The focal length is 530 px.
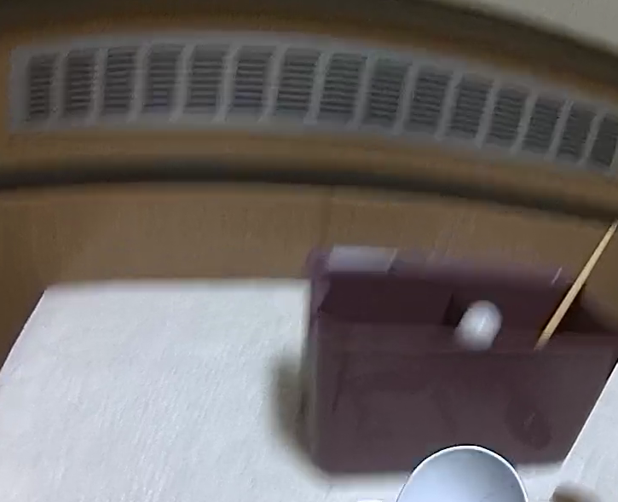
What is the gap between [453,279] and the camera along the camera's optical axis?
323 millimetres

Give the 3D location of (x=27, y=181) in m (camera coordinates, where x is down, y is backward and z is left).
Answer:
(-0.079, -0.443, 0.267)

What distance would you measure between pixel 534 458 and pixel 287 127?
325 mm

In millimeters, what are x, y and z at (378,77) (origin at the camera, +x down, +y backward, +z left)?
(-148, -430, -50)

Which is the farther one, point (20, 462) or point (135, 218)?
point (135, 218)

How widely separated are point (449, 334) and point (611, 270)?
1.246 ft

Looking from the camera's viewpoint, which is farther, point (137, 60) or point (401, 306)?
point (137, 60)

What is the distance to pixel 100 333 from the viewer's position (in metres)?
0.409

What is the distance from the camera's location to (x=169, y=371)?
37.1 centimetres

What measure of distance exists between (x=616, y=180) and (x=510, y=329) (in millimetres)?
263

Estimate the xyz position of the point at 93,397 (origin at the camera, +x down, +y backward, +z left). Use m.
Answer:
(0.091, -0.340, 0.157)

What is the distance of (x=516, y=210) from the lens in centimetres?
49.2

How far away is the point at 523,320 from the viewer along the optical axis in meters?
0.333

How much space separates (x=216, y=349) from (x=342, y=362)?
175 millimetres

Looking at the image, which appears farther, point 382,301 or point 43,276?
point 43,276

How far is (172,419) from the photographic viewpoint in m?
0.327

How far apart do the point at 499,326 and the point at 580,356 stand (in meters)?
0.078

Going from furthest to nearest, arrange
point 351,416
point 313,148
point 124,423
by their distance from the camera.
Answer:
point 313,148 → point 124,423 → point 351,416

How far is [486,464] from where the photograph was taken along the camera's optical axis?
12.0 cm

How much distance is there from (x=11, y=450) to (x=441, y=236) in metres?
0.409

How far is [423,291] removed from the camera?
32.3 cm

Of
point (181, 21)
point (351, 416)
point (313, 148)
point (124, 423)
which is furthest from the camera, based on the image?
point (313, 148)

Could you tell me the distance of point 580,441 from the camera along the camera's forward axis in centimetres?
32.5
